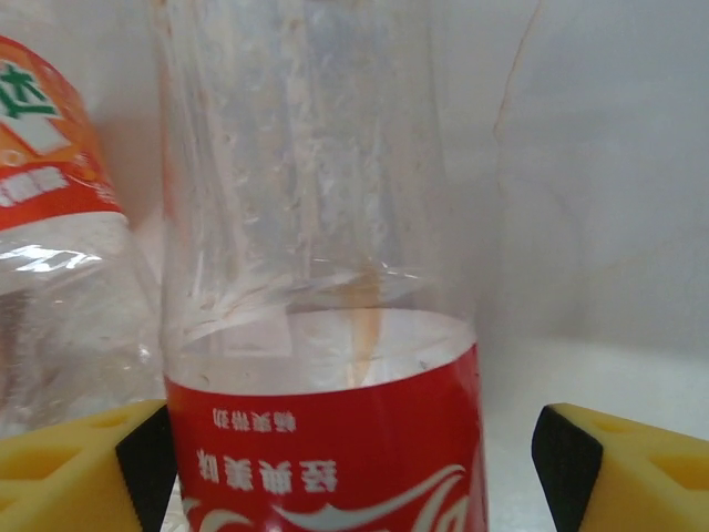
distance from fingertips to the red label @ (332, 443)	3 centimeters
